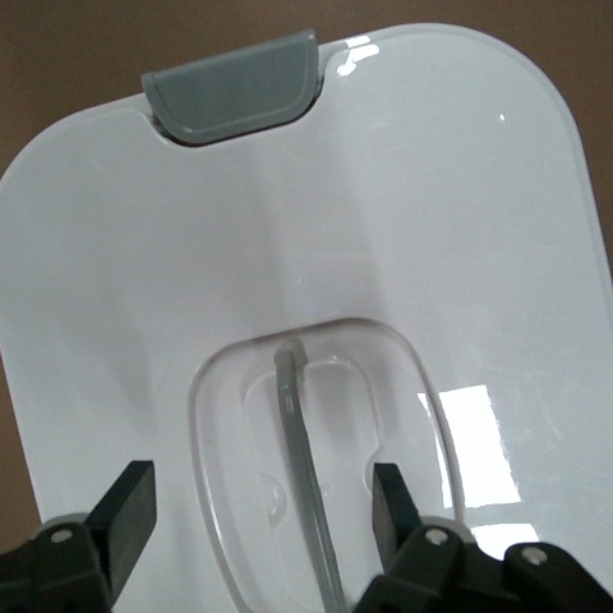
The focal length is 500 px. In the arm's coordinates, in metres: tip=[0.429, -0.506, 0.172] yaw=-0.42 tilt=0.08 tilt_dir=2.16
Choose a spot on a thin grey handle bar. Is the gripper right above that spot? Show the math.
Thin grey handle bar: at (304, 448)
Where the gripper would land: (272, 470)
Error right in the picture ≈ 0.013 m
Error up in the picture ≈ 0.009 m
Picture right, in the arm's axes = (cos(yaw), sin(yaw)) = (cos(-0.42), sin(-0.42)) = (0.913, -0.408)
Picture up, in the arm's axes = (-sin(yaw), cos(yaw)) = (0.408, 0.913)
Move = error right × picture right + error up × picture up = 0.013 × (0.913, -0.408) + 0.009 × (0.408, 0.913) = (0.016, 0.003) m
Goal = tip + move = (0.429, -0.506) + (0.016, 0.003) = (0.445, -0.503) m
Length of the move = √(0.016² + 0.003²) = 0.016 m
Lined up (within 0.02 m)? 0.016 < 0.02, so yes
